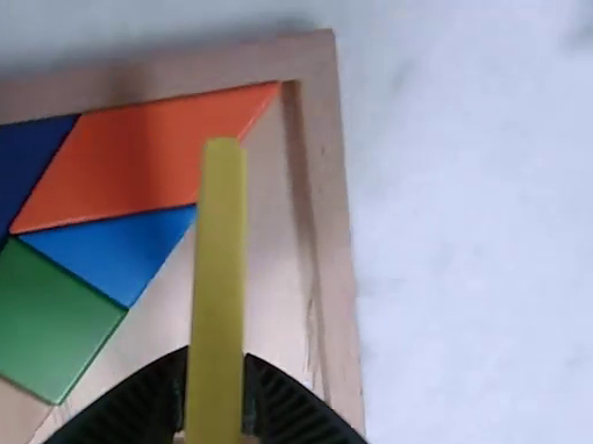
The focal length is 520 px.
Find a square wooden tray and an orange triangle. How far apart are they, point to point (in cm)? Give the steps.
Square wooden tray: pixel (320, 174), depth ≈ 14.6 cm
Orange triangle: pixel (141, 157), depth ≈ 13.7 cm
Offset across the image ≈ 4.8 cm
Depth offset = 14.6 − 13.7 = 0.9 cm
Distance = √(offset across the image² + depth offset²) = √(4.8² + 0.9²) = 4.9 cm
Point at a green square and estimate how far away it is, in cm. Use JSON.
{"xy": [36, 320], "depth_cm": 14.7}
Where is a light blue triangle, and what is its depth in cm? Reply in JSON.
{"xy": [111, 249], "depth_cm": 14.3}
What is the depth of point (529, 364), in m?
0.175
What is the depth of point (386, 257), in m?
0.157
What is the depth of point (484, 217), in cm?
15.6
